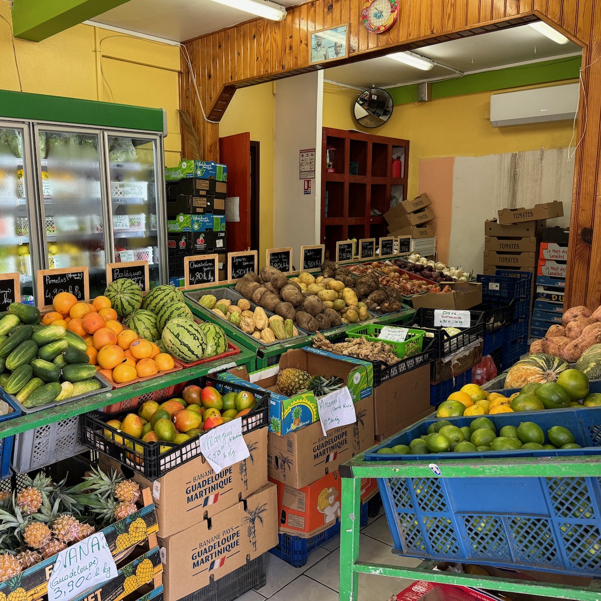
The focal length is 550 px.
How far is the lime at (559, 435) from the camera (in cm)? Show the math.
Opposite edges: (547, 436), (574, 436)
True span: about 8.2 cm
Span in the image = 574 - 547 = 27 px
Depth = focal length * true span / span in the image = 550 * 8.2 / 27 = 167.0 cm
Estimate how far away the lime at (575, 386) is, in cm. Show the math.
Opposite edges: (564, 370), (585, 396)
True span: about 12.6 cm
Span in the image = sqrt((585 - 564)^2 + (396 - 370)^2) = 33 px
Depth = focal length * true span / span in the image = 550 * 12.6 / 33 = 210.0 cm
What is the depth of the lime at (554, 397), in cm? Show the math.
Opposite edges: (534, 394), (569, 394)
True span: about 12.2 cm
Span in the image = 569 - 534 = 35 px
Depth = focal length * true span / span in the image = 550 * 12.2 / 35 = 191.7 cm
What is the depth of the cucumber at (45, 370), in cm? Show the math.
Opposite edges: (31, 361), (59, 378)
True span: about 14.4 cm
Span in the image = sqrt((59 - 31)^2 + (378 - 361)^2) = 33 px
Depth = focal length * true span / span in the image = 550 * 14.4 / 33 = 240.0 cm
